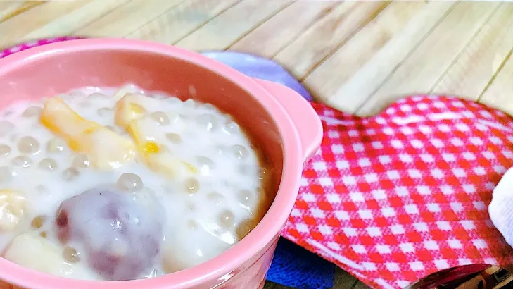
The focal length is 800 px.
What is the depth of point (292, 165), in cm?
24.2
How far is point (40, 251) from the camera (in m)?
0.22
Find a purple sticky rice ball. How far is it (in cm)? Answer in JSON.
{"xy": [113, 231], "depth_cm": 22.5}
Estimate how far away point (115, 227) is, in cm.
22.6
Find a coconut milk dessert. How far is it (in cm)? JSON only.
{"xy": [110, 183], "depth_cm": 24.6}
